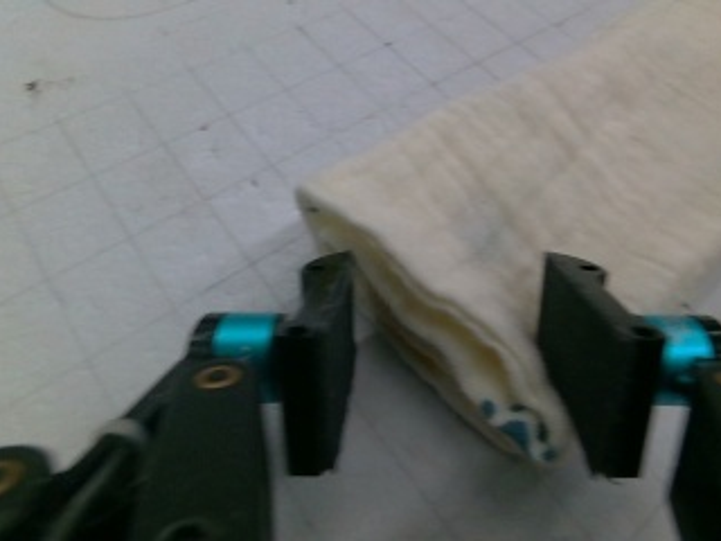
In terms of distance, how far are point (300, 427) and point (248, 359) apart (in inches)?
0.50

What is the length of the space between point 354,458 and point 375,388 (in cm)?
1.5

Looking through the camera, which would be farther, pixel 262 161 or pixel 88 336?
pixel 262 161

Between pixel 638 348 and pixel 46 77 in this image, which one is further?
pixel 46 77

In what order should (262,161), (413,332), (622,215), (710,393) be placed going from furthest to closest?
(262,161)
(622,215)
(413,332)
(710,393)

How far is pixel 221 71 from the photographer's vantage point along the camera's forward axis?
0.157m

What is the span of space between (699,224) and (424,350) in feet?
0.301

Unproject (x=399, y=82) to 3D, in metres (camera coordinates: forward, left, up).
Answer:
(0.157, -0.013, 0.060)

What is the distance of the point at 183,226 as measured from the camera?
0.127 m

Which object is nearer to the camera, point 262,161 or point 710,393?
point 710,393

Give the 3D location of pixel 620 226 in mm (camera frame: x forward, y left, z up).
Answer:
(115, -64, 11)

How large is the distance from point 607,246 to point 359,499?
0.256ft

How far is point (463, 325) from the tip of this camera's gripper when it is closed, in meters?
0.021

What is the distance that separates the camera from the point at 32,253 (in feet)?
0.405

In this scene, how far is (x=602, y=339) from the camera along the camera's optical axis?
0.071 metres

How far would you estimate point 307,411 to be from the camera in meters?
0.073

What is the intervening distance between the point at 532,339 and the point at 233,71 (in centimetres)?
12.4

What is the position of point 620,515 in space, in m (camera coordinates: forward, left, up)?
(0.093, -0.052, -0.049)

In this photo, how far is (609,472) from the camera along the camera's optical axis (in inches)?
2.74

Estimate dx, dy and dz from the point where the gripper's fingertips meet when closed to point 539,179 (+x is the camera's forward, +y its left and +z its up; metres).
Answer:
(0.012, -0.028, 0.031)

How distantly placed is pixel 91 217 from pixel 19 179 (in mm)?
24

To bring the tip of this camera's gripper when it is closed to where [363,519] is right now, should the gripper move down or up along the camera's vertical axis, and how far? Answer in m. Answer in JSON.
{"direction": "down", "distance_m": 0.040}

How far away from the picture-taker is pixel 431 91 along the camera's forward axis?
0.154 meters

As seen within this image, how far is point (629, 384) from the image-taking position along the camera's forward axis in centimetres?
6.6

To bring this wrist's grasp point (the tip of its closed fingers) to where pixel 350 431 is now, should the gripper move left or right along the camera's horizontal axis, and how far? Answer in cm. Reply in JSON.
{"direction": "left", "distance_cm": 2.1}

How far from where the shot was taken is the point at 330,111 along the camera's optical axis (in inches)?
5.86

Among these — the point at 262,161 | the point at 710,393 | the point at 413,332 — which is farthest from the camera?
the point at 262,161
